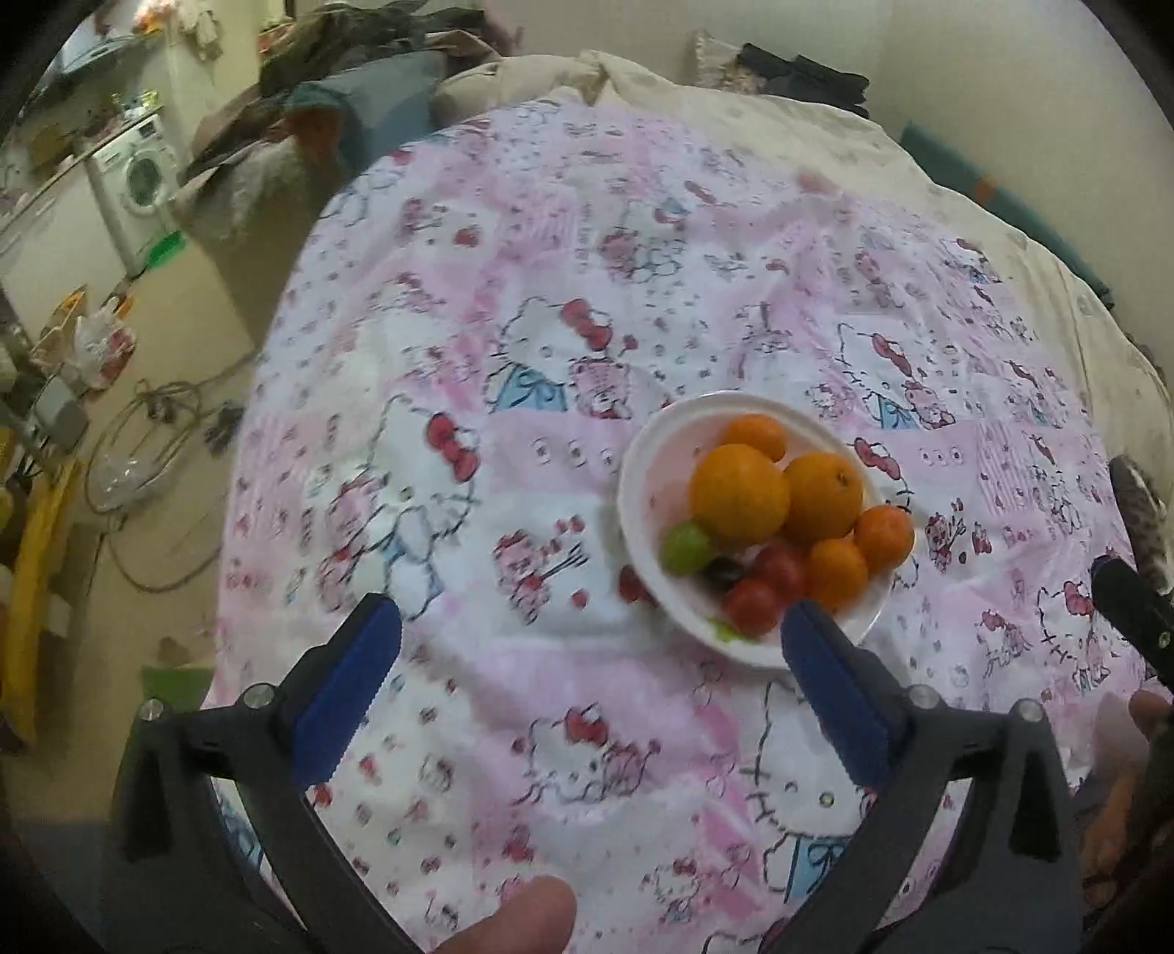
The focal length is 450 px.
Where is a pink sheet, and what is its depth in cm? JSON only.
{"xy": [544, 273], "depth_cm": 39.6}
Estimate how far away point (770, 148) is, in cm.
74.1
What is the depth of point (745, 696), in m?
0.224
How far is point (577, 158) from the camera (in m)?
0.497
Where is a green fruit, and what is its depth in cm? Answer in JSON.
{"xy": [687, 548], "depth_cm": 24.8}
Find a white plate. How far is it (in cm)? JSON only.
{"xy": [679, 435], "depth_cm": 30.2}
